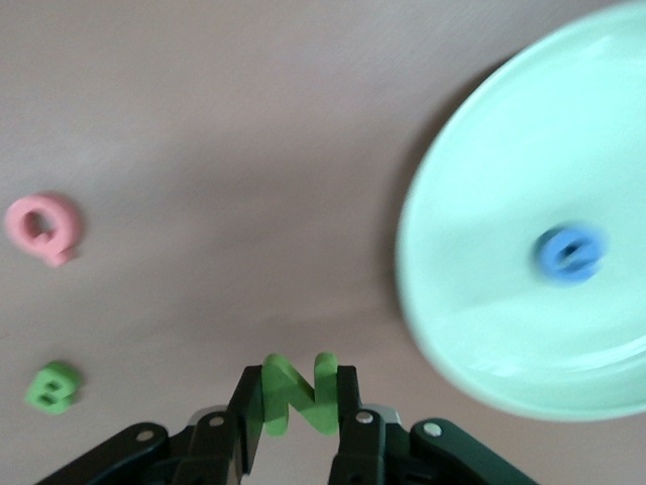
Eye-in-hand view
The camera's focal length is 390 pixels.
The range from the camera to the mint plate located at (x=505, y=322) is 0.218 m.
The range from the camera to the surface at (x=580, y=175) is 0.191 m.
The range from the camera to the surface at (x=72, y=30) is 0.180 m.
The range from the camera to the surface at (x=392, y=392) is 0.240 m.
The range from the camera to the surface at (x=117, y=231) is 0.212 m.
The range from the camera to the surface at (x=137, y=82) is 0.186 m.
